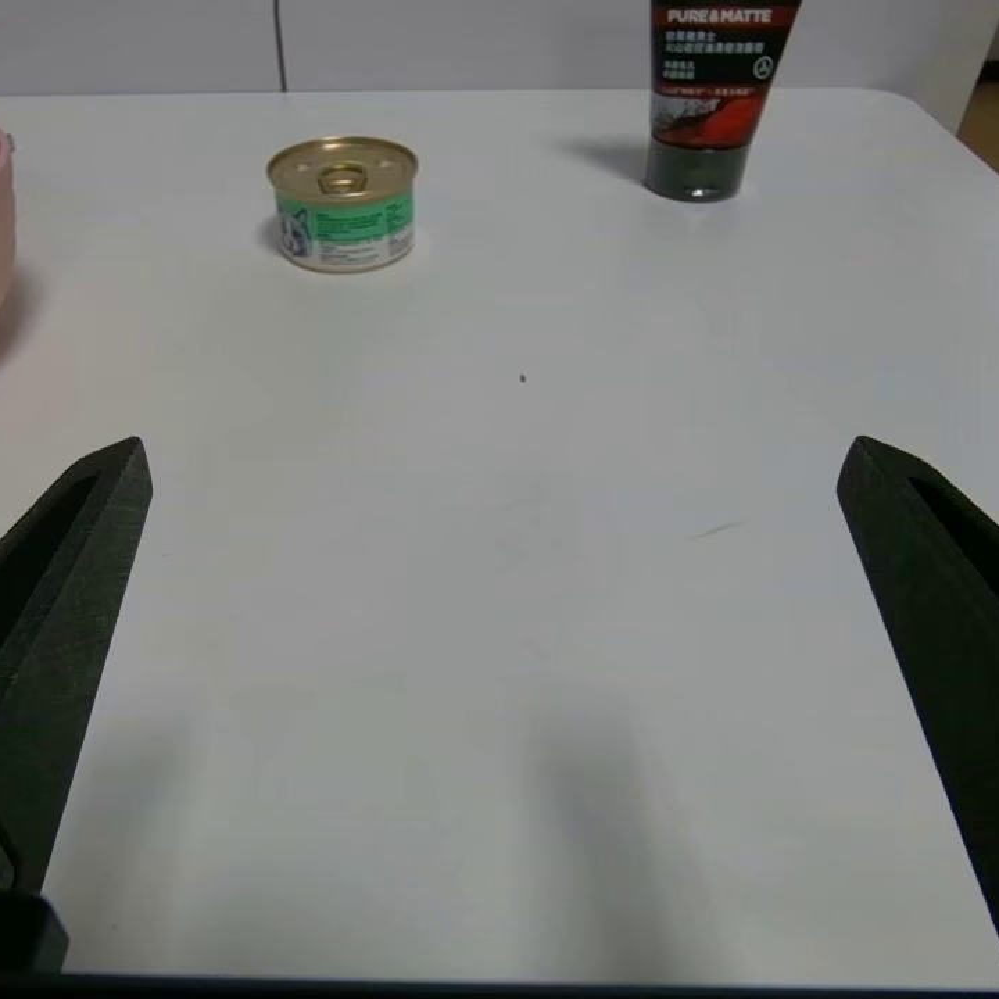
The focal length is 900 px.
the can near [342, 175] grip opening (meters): 0.06
